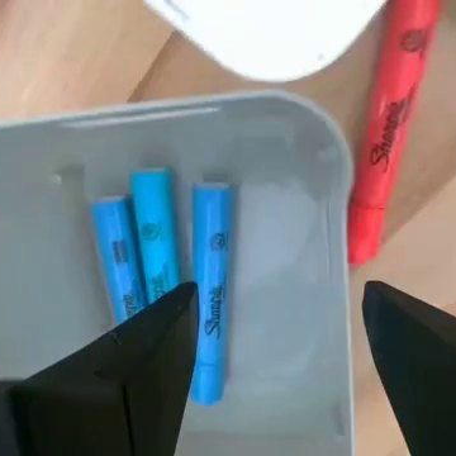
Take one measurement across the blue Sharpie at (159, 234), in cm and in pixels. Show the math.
Physical span ≈ 1.8 cm
Endpoints: (138, 237), (175, 233)
Apparent span = √((175 - 138)² + (237 - 233)²) = 37 px
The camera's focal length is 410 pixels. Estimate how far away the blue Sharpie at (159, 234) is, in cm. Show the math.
Distance from the camera = focal length · physical span / apparent span = 410 · 1.8 / 37 = 19.9 cm
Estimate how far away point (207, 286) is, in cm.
19.8
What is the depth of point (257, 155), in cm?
19.2
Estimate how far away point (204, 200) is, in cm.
18.8
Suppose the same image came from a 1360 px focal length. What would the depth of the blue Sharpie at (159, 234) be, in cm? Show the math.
Distance from the camera = focal length · physical span / apparent span = 1360 · 1.8 / 37 = 66.2 cm
